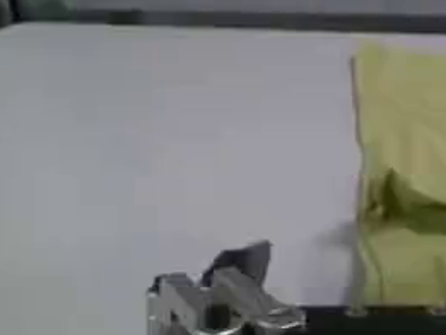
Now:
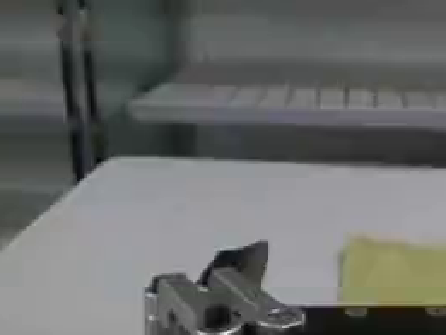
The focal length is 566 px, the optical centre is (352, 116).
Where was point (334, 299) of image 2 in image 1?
[276, 160]
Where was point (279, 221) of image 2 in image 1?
[215, 82]
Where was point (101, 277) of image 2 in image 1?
out of view
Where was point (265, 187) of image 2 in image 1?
[203, 51]
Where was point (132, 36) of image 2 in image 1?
out of view
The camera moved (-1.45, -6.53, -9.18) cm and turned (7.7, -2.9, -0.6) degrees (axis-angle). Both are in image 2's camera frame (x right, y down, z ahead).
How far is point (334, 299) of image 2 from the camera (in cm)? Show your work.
Match in image 1: (276, 160)
Lens distortion: small
Without the rotation = (276, 160) rotated by (-7.7, 2.9, 0.6) degrees = (303, 237)
Parallax in y = 237 − 299 = -62 px
Pixels from centre = 237 − 116 = 121 px
Depth = (focal length × move down − pixels from centre × move ahead) / parallax = (566 × (-6.53) − 121 × (-9.18)) / (-62) = (-3695.98 − (-1110.78)) / (-62) = -2585.2 / (-62) = 41.7 cm
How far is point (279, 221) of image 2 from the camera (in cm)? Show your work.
Match in image 1: (215, 82)
Lens distortion: small
Without the rotation = (215, 82) rotated by (-7.7, 2.9, 0.6) degrees = (245, 157)
Parallax in y = 157 − 221 = -64 px
Pixels from centre = 157 − 116 = 41 px
Depth = (focal length × move down − pixels from centre × move ahead) / parallax = (566 × (-6.53) − 41 × (-9.18)) / (-64) = (-3695.98 − (-376.38)) / (-64) = -3319.6 / (-64) = 51.9 cm
